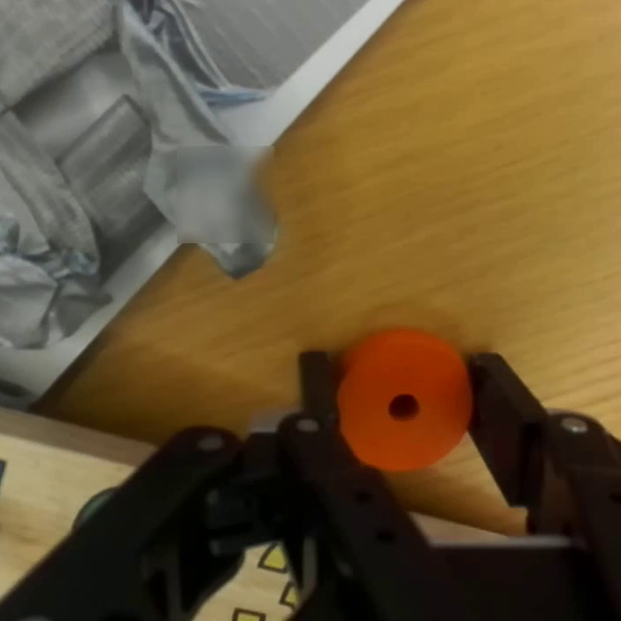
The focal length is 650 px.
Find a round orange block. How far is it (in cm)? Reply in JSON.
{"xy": [406, 383], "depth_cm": 16.0}
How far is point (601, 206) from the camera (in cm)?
15.7
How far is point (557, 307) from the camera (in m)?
0.165
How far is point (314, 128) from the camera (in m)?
0.150
